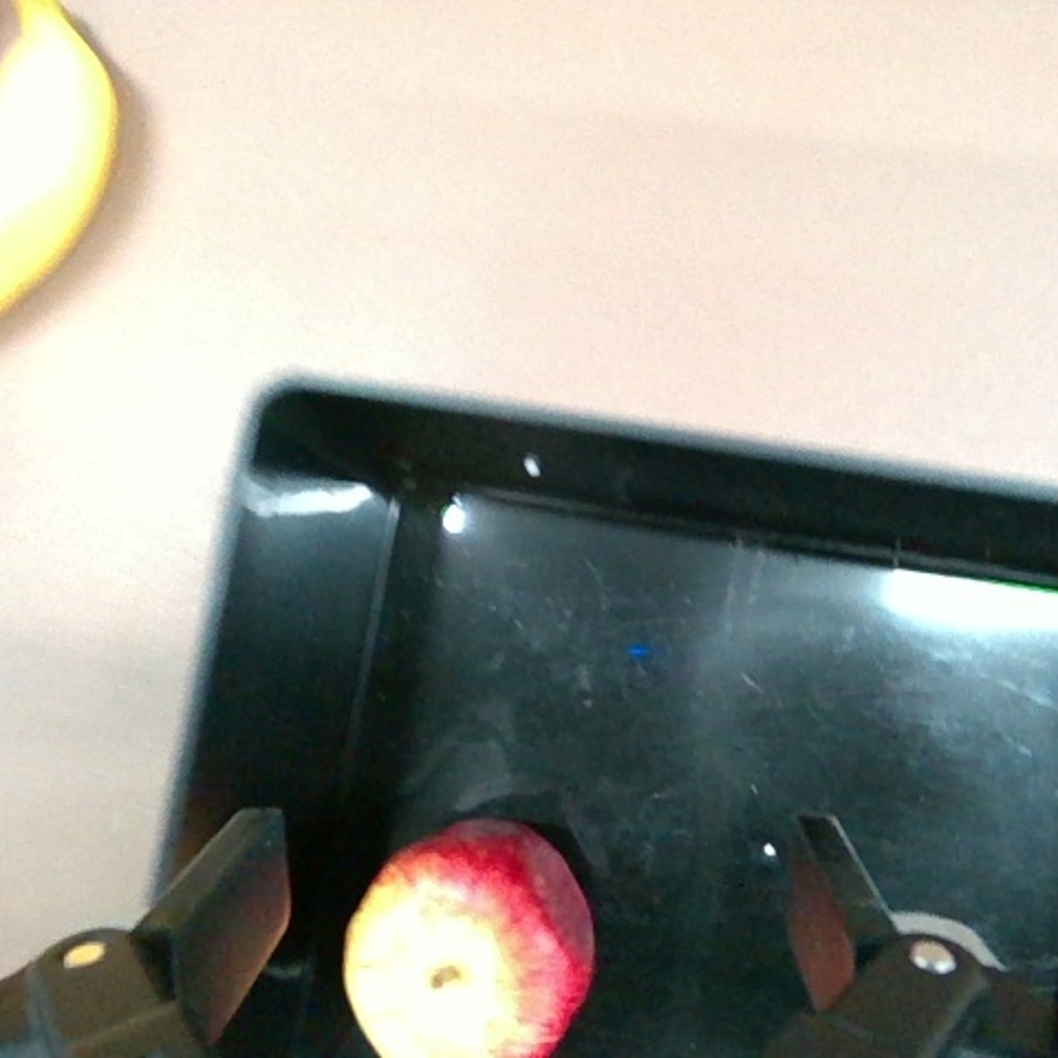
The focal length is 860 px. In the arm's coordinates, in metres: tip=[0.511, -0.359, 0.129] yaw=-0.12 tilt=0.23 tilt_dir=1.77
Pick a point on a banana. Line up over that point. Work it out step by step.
Banana: at (7, 199)
Where the gripper would land: (591, 767)
Error right in the image ≈ -0.213 m
Error up in the image ≈ 0.213 m
Image right, in the arm's axes = (cos(yaw), sin(yaw)) = (cos(-0.12), sin(-0.12)) = (0.993, -0.120)
Image up, in the arm's axes = (-sin(yaw), cos(yaw)) = (0.120, 0.993)
Move = error right * image right + error up * image up = -0.213 * (0.993, -0.120) + 0.213 * (0.120, 0.993) = (-0.186, 0.237) m
Target = tip + move = (0.511, -0.359) + (-0.186, 0.237) = (0.325, -0.122) m
Distance to move = sqrt((-0.186)^2 + 0.237^2) = 0.301 m
Lined up already (within 0.02 m)? 0.301 >= 0.02, so no
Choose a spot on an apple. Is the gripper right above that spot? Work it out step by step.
Apple: at (468, 937)
Where the gripper would land: (591, 767)
Error right in the image ≈ -0.028 m
Error up in the image ≈ -0.035 m
Image right, in the arm's axes = (cos(yaw), sin(yaw)) = (cos(-0.12), sin(-0.12)) = (0.993, -0.120)
Image up, in the arm's axes = (-sin(yaw), cos(yaw)) = (0.120, 0.993)
Move = error right * image right + error up * image up = -0.028 * (0.993, -0.120) + (-0.035) * (0.120, 0.993) = (-0.032, -0.031) m
Target = tip + move = (0.511, -0.359) + (-0.032, -0.031) = (0.479, -0.390) m
Distance to move = sqrt((-0.032)^2 + (-0.031)^2) = 0.045 m
Lined up (within 0.02 m)? 0.045 >= 0.02, so no
